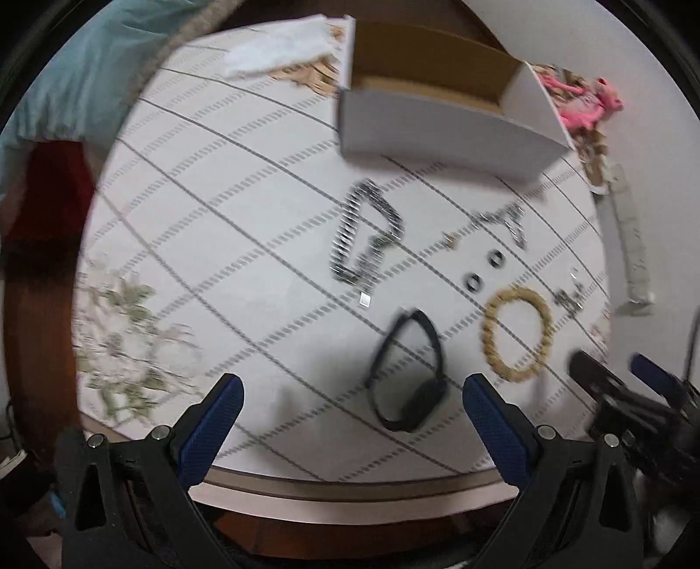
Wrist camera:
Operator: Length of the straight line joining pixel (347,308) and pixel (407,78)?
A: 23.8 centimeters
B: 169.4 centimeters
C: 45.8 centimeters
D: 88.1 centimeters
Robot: A: 23.8 centimeters
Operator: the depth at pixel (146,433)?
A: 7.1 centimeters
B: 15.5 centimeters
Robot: B: 15.5 centimeters
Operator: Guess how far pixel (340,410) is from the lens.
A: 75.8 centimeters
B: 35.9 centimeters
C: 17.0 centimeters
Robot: C: 17.0 centimeters
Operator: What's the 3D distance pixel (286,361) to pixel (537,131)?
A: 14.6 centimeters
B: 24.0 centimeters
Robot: B: 24.0 centimeters
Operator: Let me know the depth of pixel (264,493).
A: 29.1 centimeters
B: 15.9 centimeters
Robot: B: 15.9 centimeters
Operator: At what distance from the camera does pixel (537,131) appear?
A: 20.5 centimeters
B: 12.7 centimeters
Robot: B: 12.7 centimeters
